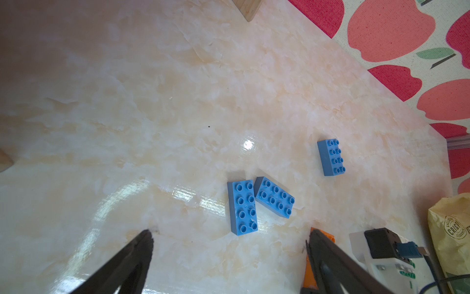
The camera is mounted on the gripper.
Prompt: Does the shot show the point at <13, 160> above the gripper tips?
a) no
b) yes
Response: b) yes

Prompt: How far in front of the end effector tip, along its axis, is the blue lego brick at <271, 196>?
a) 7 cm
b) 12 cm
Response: b) 12 cm

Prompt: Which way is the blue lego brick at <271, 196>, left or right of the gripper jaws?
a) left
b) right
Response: b) right

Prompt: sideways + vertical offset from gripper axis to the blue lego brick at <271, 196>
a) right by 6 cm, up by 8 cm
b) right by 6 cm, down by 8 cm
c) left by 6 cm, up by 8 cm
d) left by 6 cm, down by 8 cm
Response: b) right by 6 cm, down by 8 cm

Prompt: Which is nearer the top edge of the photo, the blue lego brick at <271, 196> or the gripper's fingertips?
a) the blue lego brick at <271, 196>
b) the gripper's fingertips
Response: a) the blue lego brick at <271, 196>

